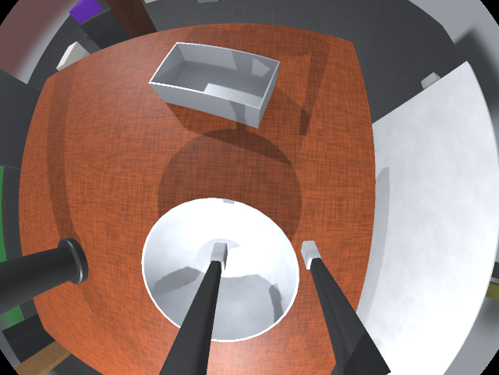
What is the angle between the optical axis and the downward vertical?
~4°

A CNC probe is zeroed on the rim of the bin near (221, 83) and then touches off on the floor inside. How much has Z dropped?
~5 cm

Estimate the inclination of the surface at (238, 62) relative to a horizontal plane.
~90°

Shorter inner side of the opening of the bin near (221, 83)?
~7 cm

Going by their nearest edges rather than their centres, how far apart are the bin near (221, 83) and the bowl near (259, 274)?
~10 cm

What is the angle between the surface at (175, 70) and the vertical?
~0°

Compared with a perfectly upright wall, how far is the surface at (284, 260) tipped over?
~27°

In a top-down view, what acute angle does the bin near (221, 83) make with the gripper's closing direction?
~21°

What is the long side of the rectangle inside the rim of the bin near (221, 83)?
~15 cm

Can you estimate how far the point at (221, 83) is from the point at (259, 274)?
~27 cm

